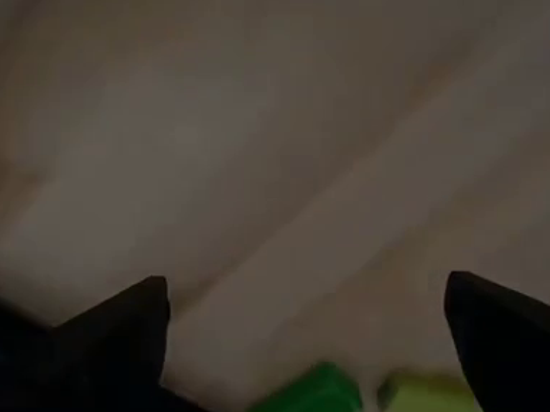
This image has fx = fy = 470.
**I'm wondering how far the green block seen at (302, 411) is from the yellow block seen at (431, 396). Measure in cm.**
~8.3 cm.

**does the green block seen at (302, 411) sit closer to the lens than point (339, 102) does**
No.

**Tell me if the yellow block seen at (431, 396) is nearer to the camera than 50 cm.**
Yes.

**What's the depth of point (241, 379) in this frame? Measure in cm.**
~27.5 cm.

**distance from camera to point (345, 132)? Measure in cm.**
~19.9 cm.

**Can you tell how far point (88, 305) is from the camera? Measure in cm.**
~23.9 cm.

